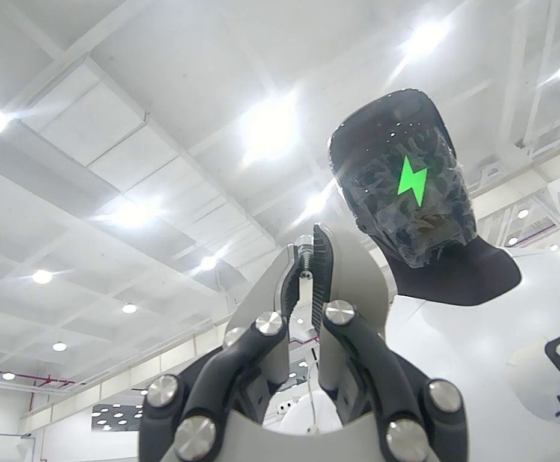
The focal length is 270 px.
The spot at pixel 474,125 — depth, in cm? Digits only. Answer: 295.1
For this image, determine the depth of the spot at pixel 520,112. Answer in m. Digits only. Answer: 2.862
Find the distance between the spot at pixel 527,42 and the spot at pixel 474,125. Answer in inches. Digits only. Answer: 32.1
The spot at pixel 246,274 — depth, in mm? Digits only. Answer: 4260
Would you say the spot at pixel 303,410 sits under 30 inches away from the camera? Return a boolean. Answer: True
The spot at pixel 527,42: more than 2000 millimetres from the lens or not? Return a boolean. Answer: True
